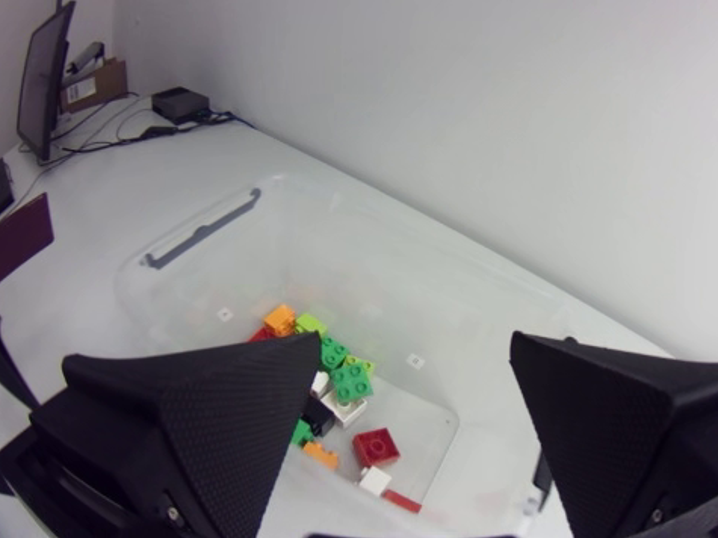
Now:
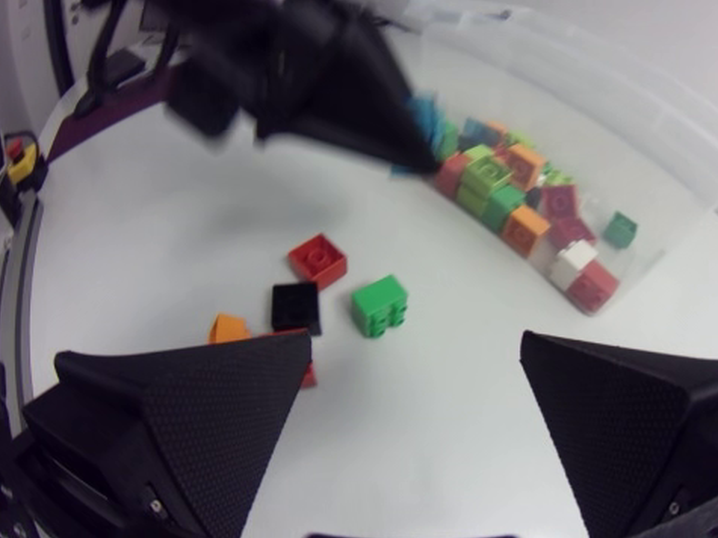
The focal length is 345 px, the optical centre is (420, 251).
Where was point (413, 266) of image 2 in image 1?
hidden
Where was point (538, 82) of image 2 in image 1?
hidden
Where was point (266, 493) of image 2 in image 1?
out of view
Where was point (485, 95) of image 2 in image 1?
hidden
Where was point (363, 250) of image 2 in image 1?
hidden
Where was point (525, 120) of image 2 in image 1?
hidden
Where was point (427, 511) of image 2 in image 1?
out of view
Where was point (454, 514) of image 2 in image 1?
out of view
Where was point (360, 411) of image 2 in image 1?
out of view
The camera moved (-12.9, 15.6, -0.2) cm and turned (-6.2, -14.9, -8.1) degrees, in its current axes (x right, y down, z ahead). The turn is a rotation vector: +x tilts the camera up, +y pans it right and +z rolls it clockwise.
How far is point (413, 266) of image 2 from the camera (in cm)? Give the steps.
Same point in image 1: hidden, so can't triangulate
Estimated depth ≈ 27.3 cm
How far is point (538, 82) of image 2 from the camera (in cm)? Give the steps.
Same point in image 1: hidden, so can't triangulate
Estimated depth ≈ 18.4 cm
